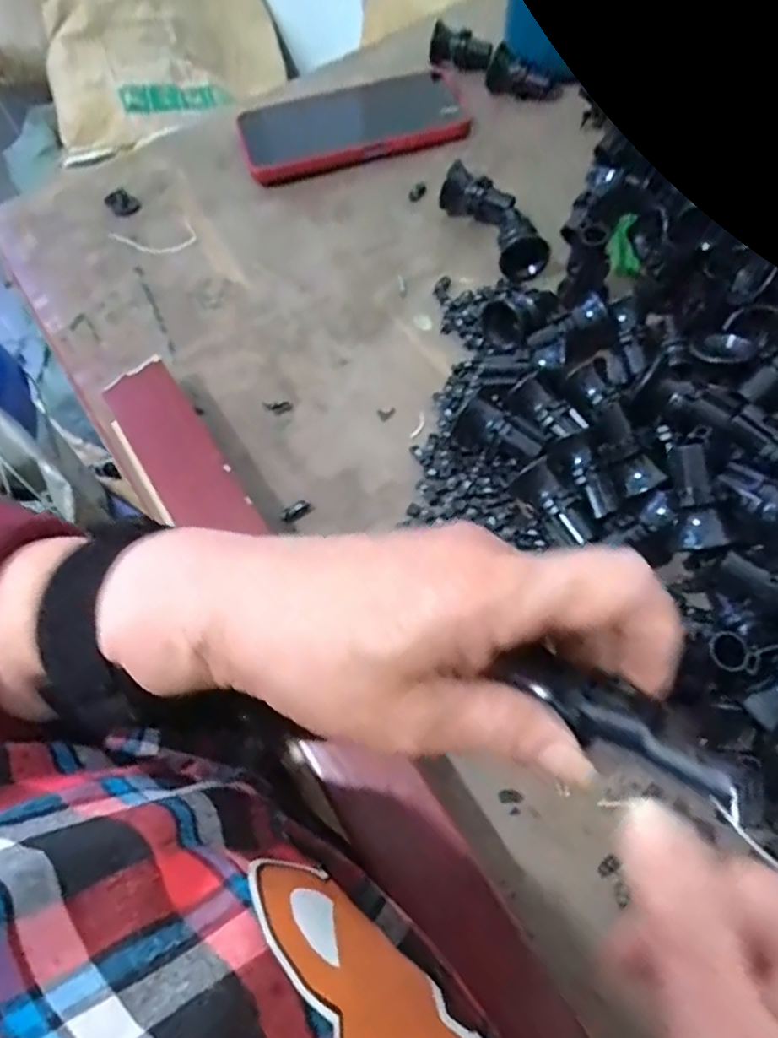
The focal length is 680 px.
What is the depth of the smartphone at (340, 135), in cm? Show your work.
Opposite edges: (244, 153), (460, 100)
Real size across the line of sight ≈ 16.6 cm
Size in the image = √((460 - 244)² + (153 - 100)²) = 222 px
Distance = focal length · real size / size in the image = 680 · 16.6 / 222 = 50.8 cm
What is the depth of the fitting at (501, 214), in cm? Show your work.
Opposite edges: (448, 170), (541, 272)
Real size across the line of sight ≈ 8.9 cm
Size in the image = √((541 - 448)² + (272 - 170)²) = 138 px
Distance = focal length · real size / size in the image = 680 · 8.9 / 138 = 43.9 cm
